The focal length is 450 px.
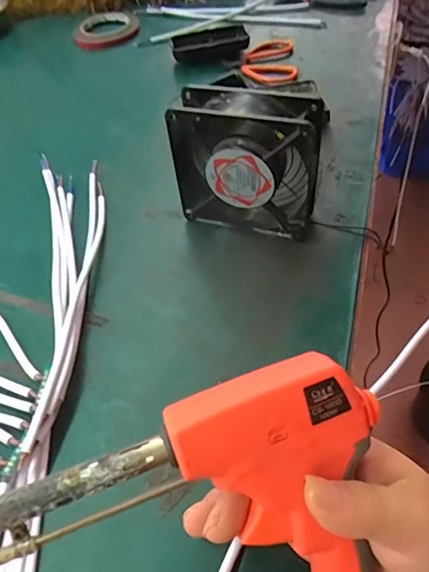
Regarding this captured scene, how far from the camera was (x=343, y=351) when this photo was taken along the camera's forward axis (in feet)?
1.138

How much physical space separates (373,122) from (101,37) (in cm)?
48.7

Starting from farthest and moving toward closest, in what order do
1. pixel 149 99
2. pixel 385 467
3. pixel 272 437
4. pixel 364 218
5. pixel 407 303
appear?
pixel 407 303
pixel 149 99
pixel 364 218
pixel 385 467
pixel 272 437

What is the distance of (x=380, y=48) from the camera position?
0.650 metres

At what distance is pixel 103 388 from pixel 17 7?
32.79 inches

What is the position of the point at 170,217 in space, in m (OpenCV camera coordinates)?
(-0.044, -0.070, 0.459)

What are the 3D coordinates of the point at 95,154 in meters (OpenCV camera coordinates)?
(-0.139, -0.153, 0.530)

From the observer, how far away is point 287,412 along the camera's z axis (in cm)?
19.2

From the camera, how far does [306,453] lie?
19.8 centimetres

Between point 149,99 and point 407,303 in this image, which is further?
point 407,303

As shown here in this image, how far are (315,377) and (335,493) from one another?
48 mm

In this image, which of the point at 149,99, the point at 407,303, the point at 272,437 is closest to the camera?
the point at 272,437

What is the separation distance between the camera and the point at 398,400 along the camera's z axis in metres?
1.051

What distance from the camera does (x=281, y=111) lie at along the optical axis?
36.0 centimetres

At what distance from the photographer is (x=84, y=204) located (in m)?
0.473

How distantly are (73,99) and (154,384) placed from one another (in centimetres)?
47.2

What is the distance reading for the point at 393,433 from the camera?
1053mm

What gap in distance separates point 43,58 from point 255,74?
370 millimetres

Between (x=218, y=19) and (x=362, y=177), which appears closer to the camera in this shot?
(x=362, y=177)

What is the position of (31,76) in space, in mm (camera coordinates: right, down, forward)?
(-283, -324, 700)

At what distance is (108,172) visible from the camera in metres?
0.509

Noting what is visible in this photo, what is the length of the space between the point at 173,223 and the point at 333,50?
410 mm

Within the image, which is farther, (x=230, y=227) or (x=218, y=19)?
(x=218, y=19)
